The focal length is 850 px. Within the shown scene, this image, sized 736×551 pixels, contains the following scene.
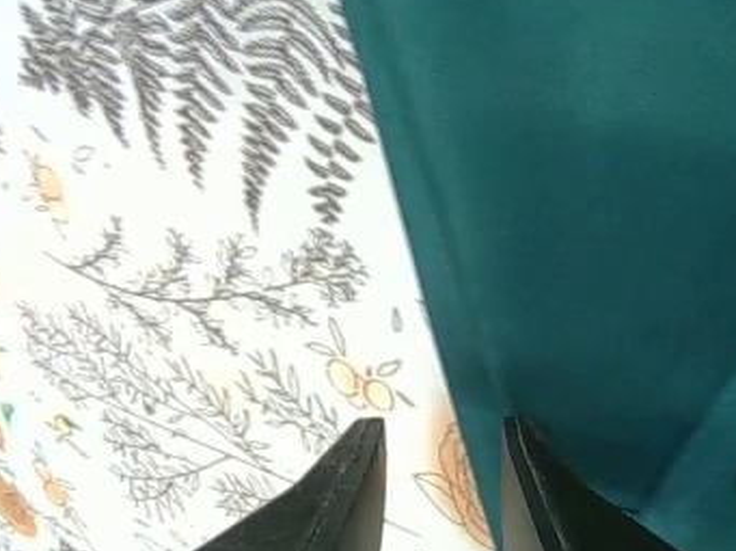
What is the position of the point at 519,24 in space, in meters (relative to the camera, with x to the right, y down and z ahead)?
(0.024, -0.040, 0.137)

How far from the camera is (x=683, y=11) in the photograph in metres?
0.120

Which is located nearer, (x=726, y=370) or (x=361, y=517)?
(x=361, y=517)

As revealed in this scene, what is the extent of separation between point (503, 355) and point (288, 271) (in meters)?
0.059

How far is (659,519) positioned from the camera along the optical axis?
5.98 inches

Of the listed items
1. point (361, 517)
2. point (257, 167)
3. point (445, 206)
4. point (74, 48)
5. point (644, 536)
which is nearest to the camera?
point (644, 536)

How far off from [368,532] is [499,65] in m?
0.078

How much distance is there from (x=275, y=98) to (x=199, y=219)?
0.043 metres

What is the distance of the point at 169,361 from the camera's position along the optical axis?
9.47 inches

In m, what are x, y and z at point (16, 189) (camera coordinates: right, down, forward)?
(-0.100, -0.024, 0.255)

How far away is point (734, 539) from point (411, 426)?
7.4cm

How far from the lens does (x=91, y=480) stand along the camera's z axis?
300 millimetres

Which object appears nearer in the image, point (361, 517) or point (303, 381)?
point (361, 517)

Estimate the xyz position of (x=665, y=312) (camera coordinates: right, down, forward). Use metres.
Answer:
(0.050, 0.006, 0.138)

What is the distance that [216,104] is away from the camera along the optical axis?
19.1 cm

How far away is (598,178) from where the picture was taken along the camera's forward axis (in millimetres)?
137

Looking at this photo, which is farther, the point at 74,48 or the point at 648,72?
the point at 74,48

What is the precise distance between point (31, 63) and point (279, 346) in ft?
0.320

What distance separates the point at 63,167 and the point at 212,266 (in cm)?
5.6

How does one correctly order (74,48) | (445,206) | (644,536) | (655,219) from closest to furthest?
1. (644,536)
2. (655,219)
3. (445,206)
4. (74,48)

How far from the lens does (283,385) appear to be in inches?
8.40

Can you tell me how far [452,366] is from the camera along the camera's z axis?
17.0 cm

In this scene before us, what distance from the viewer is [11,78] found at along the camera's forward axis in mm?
235
